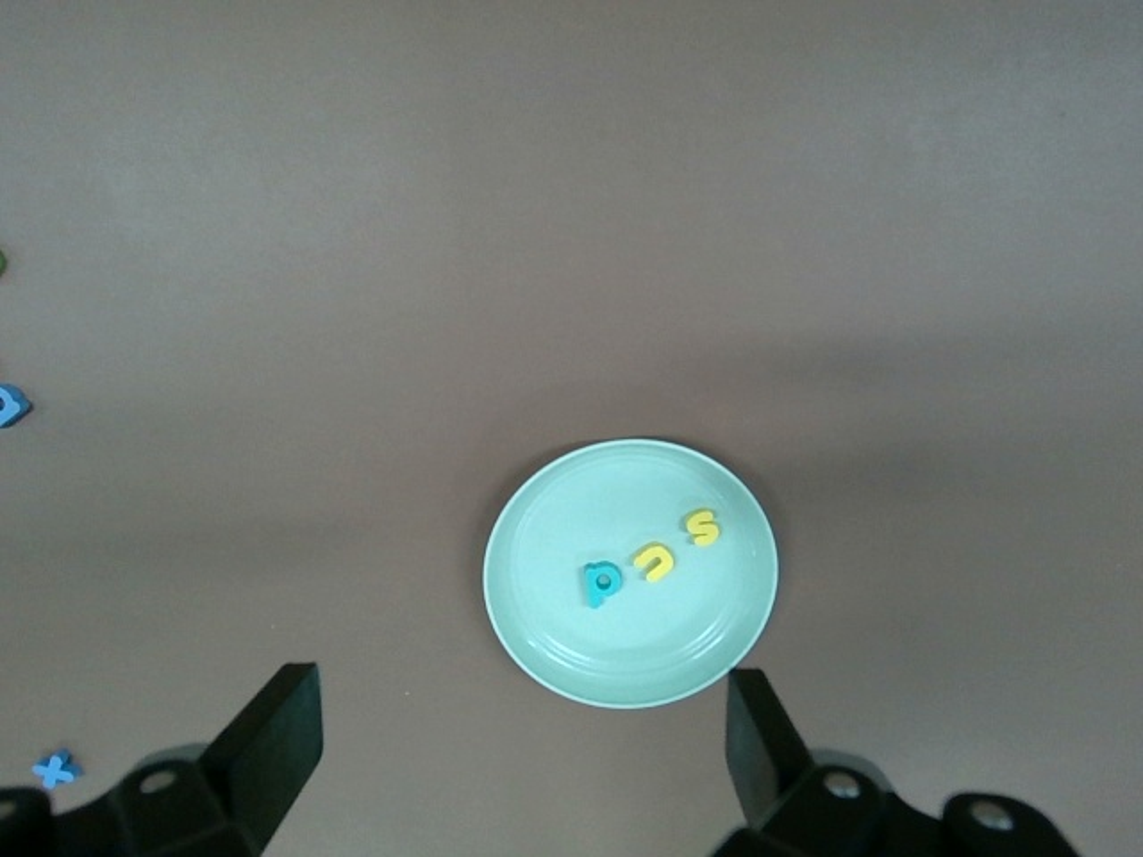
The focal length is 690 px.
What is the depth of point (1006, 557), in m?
0.49
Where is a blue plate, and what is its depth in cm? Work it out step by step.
Location: (620, 513)
Endpoints: (484, 574), (775, 574)
Span in the image = 775 - 484 = 291 px
True span ≈ 19.6 cm
Distance from the camera = focal length · true span / span in the image = 690 · 19.6 / 291 = 46.5 cm
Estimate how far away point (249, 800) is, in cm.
11.6
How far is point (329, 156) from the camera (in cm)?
41.5
